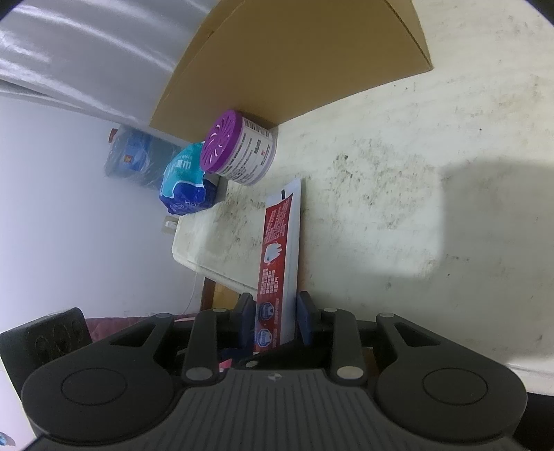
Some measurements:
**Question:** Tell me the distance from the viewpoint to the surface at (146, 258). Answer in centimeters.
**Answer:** approximately 121.7cm

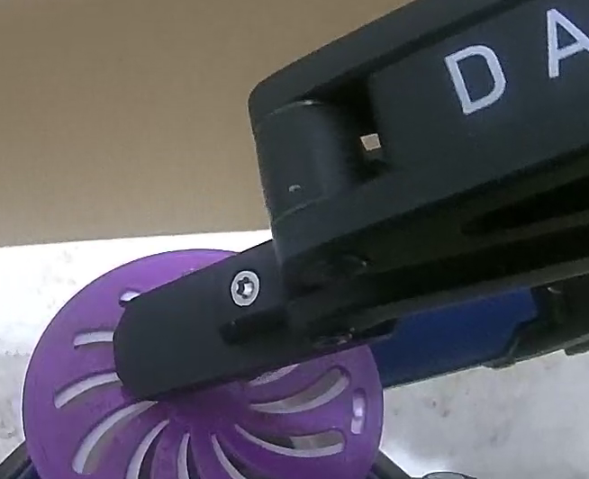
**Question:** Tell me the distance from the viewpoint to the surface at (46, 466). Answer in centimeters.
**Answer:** approximately 10.0cm

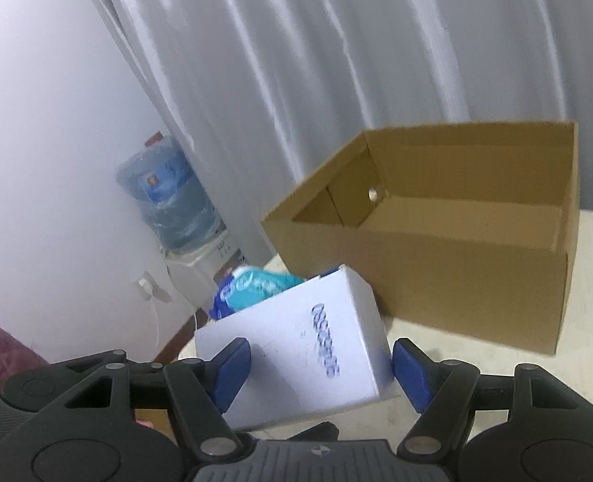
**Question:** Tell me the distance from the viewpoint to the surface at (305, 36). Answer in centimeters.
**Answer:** approximately 55.8cm

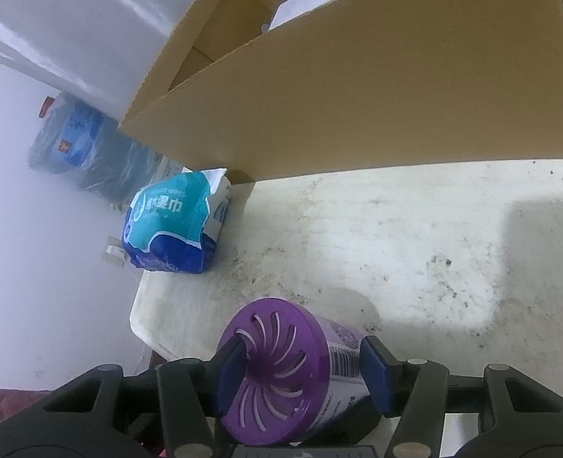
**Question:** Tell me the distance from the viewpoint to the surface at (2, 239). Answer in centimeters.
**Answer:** approximately 92.5cm

